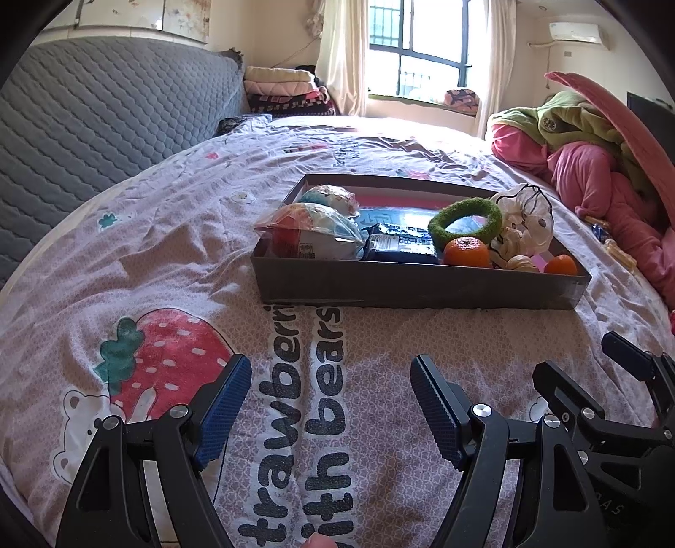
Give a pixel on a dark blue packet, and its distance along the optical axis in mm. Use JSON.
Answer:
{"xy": [401, 247], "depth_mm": 189}

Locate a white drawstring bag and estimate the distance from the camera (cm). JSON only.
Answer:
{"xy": [523, 219], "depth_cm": 20.9}

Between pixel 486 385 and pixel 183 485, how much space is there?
15.6cm

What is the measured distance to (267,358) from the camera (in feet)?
0.460

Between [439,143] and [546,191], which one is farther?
[439,143]

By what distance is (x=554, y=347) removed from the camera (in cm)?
14.3

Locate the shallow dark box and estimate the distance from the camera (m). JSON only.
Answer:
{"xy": [414, 287], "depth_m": 0.172}

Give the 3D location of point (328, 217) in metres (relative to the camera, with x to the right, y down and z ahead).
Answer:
(-0.003, -0.050, 0.176)

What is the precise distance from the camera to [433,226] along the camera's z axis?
0.772 ft

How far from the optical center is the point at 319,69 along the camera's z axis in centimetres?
187.8

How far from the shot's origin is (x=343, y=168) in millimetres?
451

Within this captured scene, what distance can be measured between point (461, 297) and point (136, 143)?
90.7 centimetres

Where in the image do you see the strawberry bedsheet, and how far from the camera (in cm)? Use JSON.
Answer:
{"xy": [177, 235], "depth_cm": 23.7}

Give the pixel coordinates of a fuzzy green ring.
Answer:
(464, 215)

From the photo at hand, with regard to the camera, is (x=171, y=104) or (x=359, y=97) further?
(x=359, y=97)

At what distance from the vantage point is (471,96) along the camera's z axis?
2.020 metres

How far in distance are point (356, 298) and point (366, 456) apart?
105 mm

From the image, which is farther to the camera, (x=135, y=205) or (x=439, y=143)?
(x=439, y=143)

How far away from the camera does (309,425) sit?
0.379 feet

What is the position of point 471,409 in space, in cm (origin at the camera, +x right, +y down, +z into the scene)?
(4.6, 4.0, 7.1)

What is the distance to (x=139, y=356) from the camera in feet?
0.429

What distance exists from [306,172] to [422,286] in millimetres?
342
